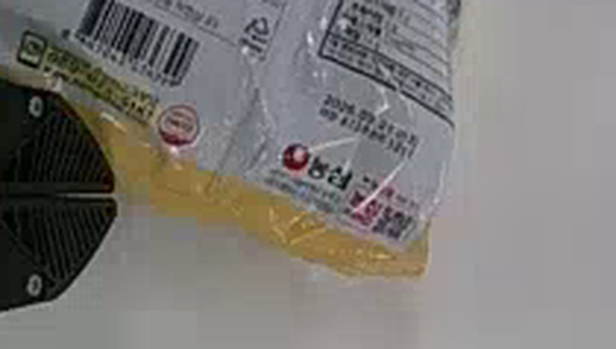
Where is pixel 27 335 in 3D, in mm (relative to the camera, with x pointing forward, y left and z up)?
(204, 90, -52)

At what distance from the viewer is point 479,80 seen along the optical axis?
332 millimetres

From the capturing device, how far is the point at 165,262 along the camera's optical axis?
9.12 inches

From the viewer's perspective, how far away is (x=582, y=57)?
379mm

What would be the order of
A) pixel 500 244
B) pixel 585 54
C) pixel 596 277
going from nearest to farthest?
1. pixel 500 244
2. pixel 596 277
3. pixel 585 54

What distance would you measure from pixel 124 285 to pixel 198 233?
33 mm

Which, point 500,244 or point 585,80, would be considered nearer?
point 500,244

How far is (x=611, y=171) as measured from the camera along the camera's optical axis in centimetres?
37.1

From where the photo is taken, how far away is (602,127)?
1.231 feet

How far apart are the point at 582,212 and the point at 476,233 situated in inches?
3.22

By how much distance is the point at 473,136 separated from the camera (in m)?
0.32

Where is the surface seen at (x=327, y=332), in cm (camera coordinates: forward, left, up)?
(25.8, -0.8, -6.5)

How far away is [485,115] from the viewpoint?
329 millimetres

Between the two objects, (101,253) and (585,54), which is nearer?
(101,253)

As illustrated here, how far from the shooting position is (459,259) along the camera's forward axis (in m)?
0.30

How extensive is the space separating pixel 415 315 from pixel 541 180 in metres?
0.11

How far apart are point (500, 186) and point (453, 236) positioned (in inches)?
1.69
